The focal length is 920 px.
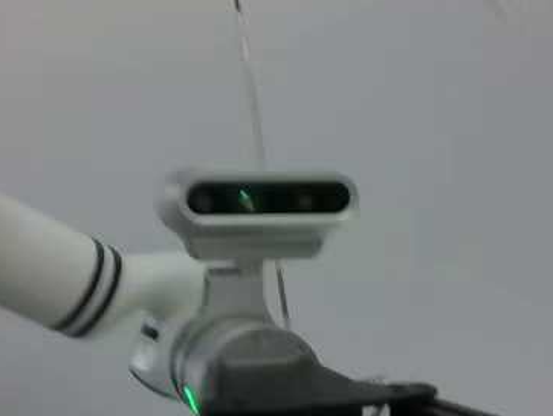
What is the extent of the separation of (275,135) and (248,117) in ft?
0.102

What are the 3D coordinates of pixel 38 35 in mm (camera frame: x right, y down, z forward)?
(-217, -157, 867)

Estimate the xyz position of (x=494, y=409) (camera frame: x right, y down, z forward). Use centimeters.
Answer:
(21.2, 19.6, 89.1)

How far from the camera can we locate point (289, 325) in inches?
34.63

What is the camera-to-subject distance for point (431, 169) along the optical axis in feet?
2.929

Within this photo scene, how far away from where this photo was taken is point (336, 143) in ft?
2.906

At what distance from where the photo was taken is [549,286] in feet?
2.951

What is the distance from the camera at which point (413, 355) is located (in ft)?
2.910

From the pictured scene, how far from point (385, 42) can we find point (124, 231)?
1.005ft

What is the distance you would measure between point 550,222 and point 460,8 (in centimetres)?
22.4

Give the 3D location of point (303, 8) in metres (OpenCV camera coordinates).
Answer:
(0.025, -0.188, 0.886)

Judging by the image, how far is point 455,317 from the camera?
89.1 centimetres

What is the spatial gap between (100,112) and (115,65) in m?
0.046

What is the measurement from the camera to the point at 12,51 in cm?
86.5

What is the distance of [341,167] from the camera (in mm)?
885

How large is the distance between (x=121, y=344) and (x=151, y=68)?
262mm

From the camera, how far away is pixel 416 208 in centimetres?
89.1

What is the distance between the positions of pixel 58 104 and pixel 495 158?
16.42 inches
